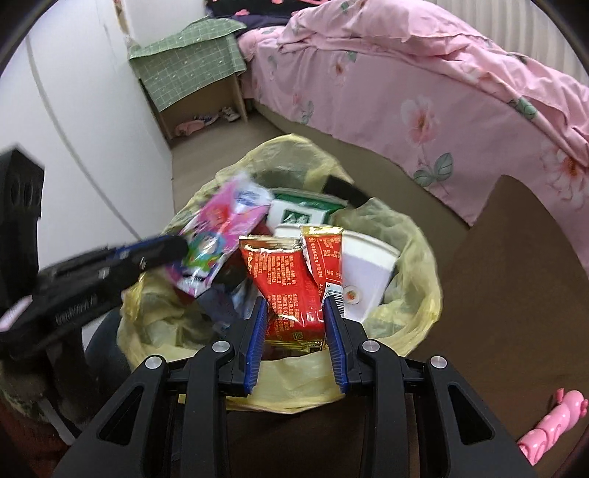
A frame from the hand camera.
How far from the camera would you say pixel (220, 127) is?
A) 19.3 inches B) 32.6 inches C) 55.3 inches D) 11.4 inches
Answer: C
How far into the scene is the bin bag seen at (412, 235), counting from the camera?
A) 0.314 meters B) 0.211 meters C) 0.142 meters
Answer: C
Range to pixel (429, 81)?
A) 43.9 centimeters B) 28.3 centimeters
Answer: B
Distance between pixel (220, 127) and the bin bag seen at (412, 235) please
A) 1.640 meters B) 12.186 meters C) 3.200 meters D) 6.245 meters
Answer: A
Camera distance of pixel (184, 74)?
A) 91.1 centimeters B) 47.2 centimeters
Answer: A
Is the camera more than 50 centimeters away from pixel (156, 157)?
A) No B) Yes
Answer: B
